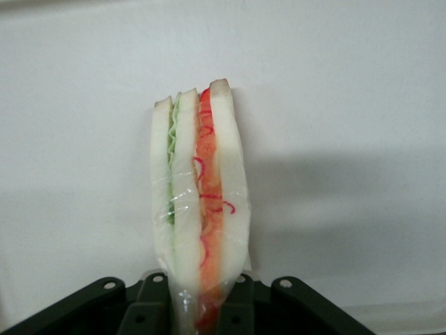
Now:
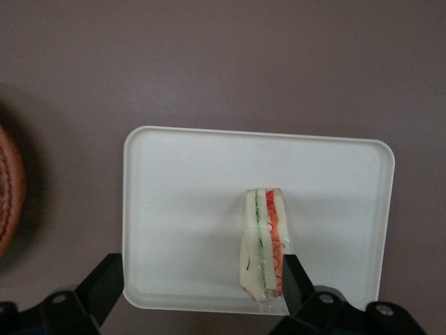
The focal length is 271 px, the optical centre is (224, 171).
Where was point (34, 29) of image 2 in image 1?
out of view
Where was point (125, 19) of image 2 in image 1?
out of view
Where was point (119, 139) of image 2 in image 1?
out of view
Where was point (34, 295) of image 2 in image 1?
out of view
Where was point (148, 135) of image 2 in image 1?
out of view
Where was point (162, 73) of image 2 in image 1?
out of view
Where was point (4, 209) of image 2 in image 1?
out of view
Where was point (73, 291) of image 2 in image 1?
on the gripper
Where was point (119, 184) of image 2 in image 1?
out of view
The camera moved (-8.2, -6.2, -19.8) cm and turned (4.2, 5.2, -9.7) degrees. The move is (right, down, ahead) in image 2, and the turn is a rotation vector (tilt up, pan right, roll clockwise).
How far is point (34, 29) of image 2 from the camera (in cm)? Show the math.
Same point in image 1: out of view, so can't triangulate
Depth ≈ 36.3 cm
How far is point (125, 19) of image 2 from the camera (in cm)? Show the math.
Same point in image 1: out of view, so can't triangulate
Depth ≈ 36.3 cm
